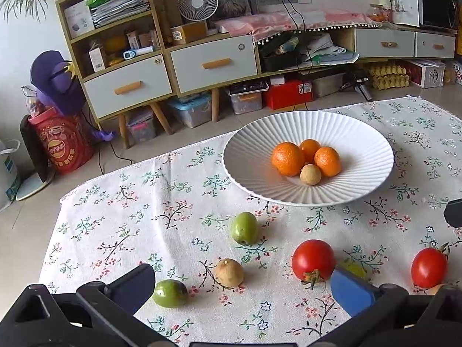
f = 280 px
Query: Which is the closer of the two, the tan fruit seen at column 309, row 174 or the green tomato seen at column 170, row 293?
Result: green tomato
Query: Could a parallel gripper set to 80 mm close around the big red tomato seen at column 313, row 261? (yes/no)
Result: Yes.
